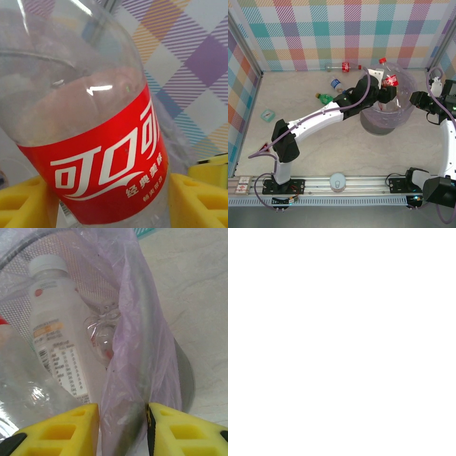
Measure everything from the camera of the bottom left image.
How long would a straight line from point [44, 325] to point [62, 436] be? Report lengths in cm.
Roughly 11.4cm in a straight line.

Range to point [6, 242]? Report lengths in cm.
Looks like 18.5cm.

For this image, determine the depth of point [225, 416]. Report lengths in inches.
The camera is 11.5in from point [225, 416].

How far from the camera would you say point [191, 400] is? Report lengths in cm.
I'd estimate 32.5cm.

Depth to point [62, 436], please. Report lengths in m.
0.071m, roughly.

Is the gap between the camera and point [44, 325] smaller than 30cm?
Yes

